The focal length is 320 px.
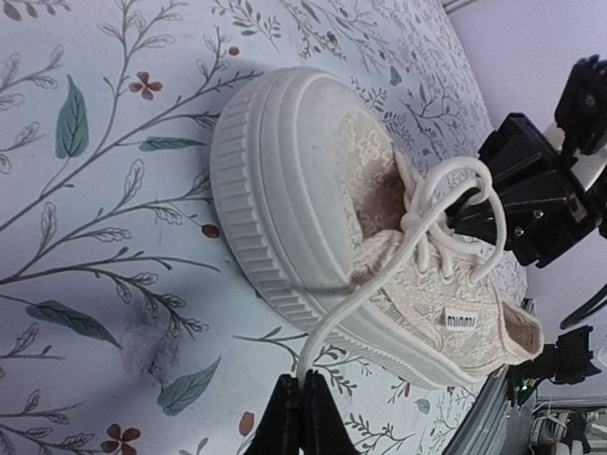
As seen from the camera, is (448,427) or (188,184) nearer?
(188,184)

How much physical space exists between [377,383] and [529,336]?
0.377 feet

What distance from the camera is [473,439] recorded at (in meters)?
0.281

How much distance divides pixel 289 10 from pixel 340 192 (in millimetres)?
163

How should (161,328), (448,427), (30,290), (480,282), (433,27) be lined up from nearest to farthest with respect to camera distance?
(30,290), (161,328), (480,282), (448,427), (433,27)

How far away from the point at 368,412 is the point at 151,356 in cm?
13.5

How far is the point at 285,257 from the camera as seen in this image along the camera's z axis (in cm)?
11.2

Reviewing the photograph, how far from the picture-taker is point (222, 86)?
14.6cm

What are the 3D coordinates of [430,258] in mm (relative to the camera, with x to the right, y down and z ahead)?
(57, 16, 134)

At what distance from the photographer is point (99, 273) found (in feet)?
0.314

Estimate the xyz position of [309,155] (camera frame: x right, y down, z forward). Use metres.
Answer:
(0.003, -0.022, 0.104)

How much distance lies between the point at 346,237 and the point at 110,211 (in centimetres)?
8.5

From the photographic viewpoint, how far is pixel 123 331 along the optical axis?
9.7cm

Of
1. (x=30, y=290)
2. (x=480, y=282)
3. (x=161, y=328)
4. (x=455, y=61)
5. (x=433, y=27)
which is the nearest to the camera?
(x=30, y=290)

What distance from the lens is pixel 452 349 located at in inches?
5.75

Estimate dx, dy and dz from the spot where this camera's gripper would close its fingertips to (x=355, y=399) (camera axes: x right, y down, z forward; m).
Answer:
(0.031, 0.050, 0.072)

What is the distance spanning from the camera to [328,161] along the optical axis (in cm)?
10.9

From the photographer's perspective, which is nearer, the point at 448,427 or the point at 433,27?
the point at 448,427

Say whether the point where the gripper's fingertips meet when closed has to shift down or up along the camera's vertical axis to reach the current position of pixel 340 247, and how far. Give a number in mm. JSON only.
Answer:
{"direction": "up", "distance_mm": 43}

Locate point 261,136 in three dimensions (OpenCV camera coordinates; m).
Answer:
(-0.013, -0.029, 0.104)

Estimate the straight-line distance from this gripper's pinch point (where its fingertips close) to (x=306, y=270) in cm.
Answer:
4.0

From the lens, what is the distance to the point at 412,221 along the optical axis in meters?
0.130

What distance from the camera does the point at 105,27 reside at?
10.7 centimetres

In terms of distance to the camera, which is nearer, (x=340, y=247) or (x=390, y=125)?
(x=340, y=247)

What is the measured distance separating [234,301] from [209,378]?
3.4 cm

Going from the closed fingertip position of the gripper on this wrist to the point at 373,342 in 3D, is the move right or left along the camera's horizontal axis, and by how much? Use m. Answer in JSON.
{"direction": "right", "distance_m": 0.033}

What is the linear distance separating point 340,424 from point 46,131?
5.15 inches
